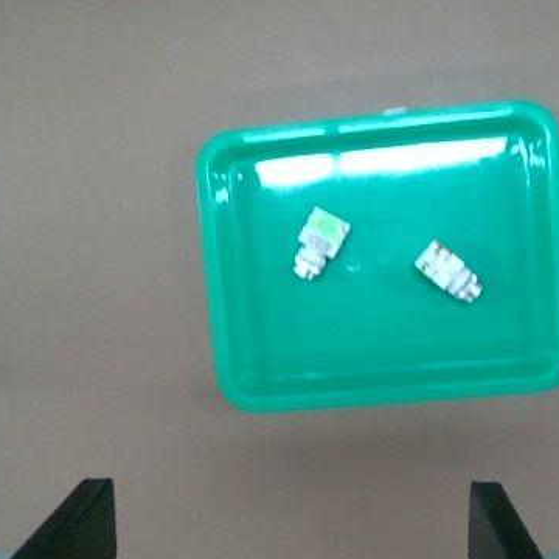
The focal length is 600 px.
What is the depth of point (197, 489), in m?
0.61
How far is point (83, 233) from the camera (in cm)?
59.8
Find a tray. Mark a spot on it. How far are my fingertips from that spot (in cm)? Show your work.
Where the fingertips would meet: pixel (294, 495), depth ≈ 16.4 cm
Tray: pixel (463, 176), depth ≈ 56.6 cm
Forward = object depth - fingertip depth = 56.6 - 16.4 = 40.2 cm
Right of the fingertips ≈ 13.4 cm
Down from the fingertips ≈ -14.8 cm
Total distance = √(forward² + right² + down²) = √(40.2² + 13.4² + (-14.8)²) = 44.9 cm
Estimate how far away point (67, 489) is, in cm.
62.3
